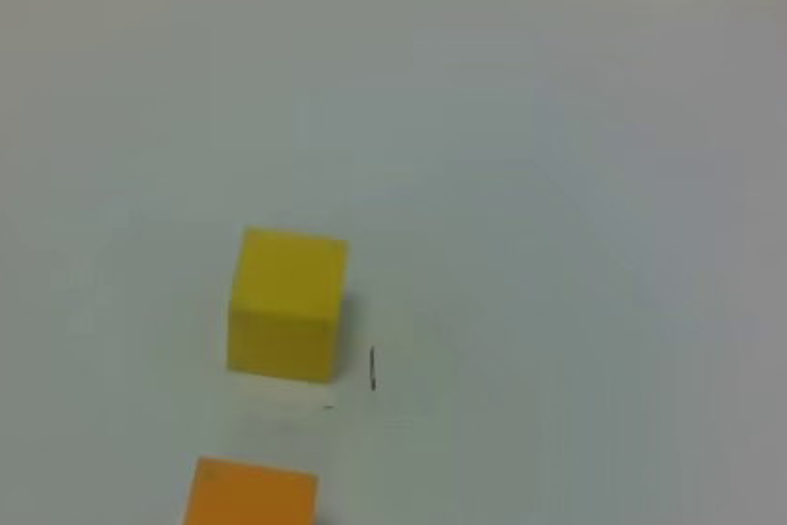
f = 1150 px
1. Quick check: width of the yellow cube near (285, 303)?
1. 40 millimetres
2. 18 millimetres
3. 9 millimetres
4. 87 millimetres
1
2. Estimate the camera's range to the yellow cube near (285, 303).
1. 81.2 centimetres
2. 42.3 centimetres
2
